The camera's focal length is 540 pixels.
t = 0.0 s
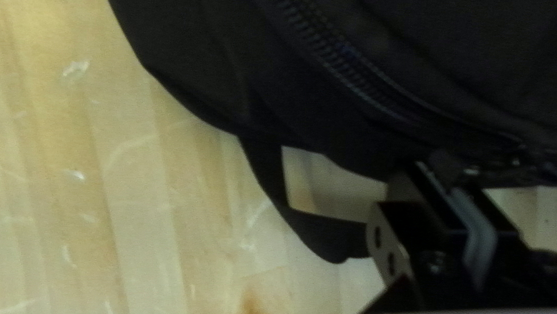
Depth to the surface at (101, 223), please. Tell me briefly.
Looks like 8.9 inches.
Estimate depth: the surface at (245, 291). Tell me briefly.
About 10.4 inches.
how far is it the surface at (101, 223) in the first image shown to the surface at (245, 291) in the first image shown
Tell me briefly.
Approximately 3.2 inches.
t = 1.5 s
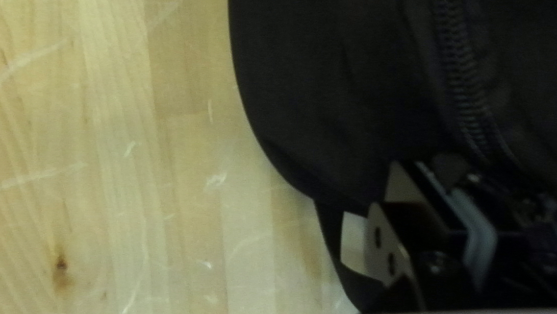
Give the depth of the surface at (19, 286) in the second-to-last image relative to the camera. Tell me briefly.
Close to 8.4 inches.
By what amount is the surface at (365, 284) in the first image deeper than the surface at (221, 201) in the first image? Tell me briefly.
Roughly 1.8 inches farther from the camera.
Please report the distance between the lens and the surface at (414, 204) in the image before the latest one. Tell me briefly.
Estimated at 5.6 inches.
